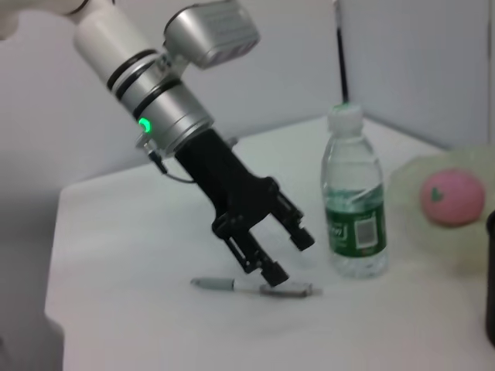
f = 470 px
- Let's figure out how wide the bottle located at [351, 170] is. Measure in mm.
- Close to 57 mm.
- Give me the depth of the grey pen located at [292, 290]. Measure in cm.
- 48.0 cm, roughly.
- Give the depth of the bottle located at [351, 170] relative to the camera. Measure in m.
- Approximately 0.436 m.
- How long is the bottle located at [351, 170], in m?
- It's about 0.179 m long.
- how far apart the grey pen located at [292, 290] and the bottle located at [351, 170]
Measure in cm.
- Estimated: 13.9 cm.
